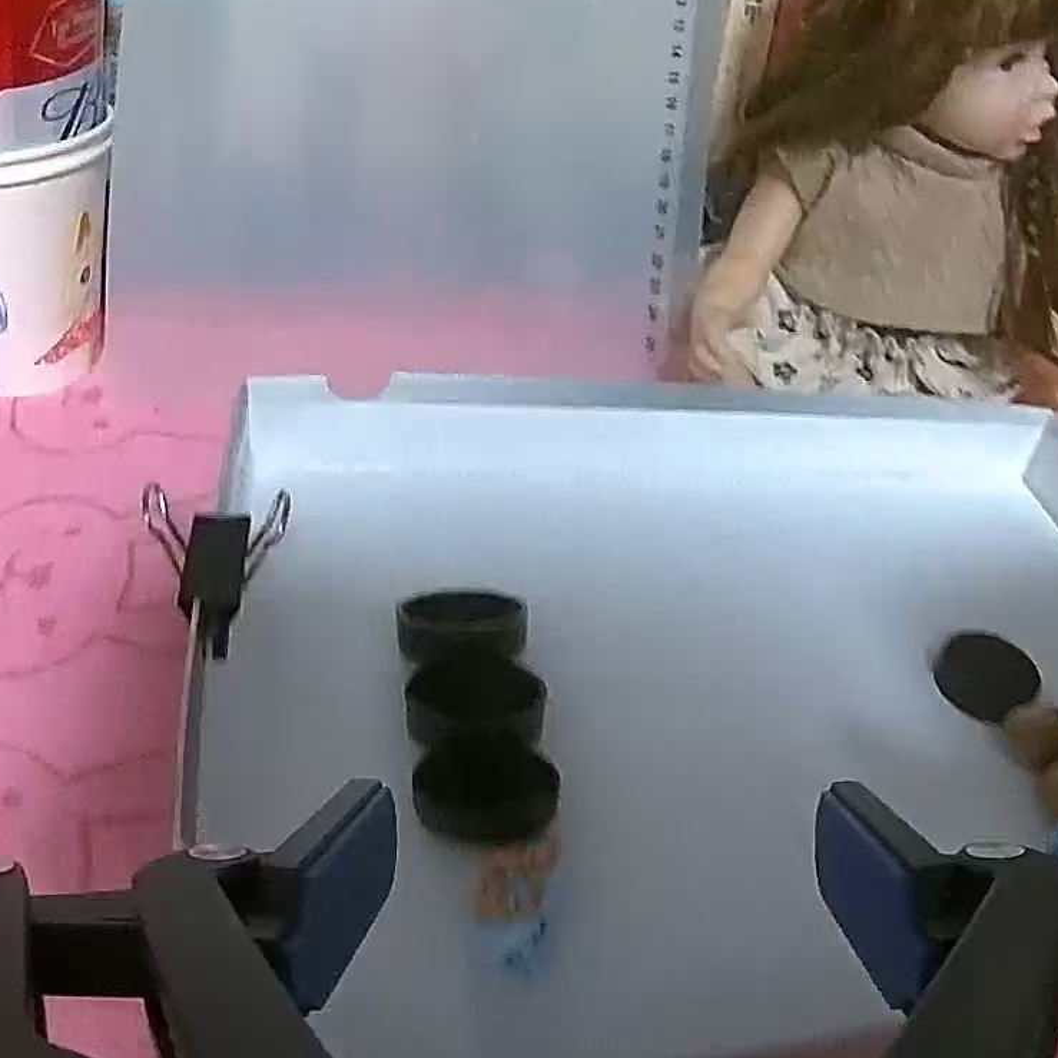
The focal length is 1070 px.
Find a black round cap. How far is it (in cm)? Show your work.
Location: (440, 619)
Edge pixels: (396, 627), (525, 621)
Span in the image = √((525 − 396)² + (627 − 621)²) = 129 px
Real span ≈ 3.2 cm
Distance from the camera = focal length × real span / span in the image = 1070 × 3.2 / 129 = 26.5 cm
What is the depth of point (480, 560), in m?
0.306
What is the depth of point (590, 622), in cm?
29.6
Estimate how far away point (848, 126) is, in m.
0.373
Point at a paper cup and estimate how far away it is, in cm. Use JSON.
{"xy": [17, 218], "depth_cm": 30.6}
